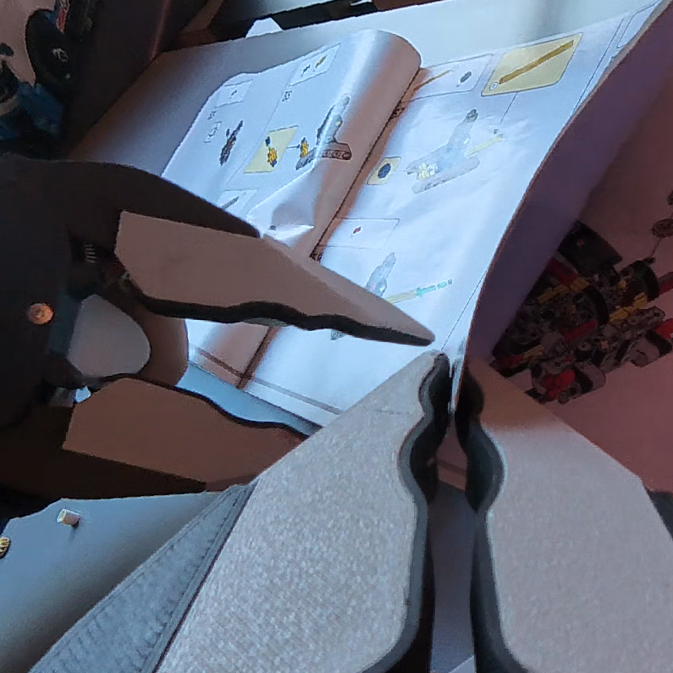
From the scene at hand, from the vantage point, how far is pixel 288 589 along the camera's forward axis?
0.079 metres

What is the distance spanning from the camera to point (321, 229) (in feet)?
1.162

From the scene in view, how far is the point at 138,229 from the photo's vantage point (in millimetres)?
221

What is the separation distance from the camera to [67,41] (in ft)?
2.448

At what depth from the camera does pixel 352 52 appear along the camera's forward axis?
38.1 centimetres

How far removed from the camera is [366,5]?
495 mm

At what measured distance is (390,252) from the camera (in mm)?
306
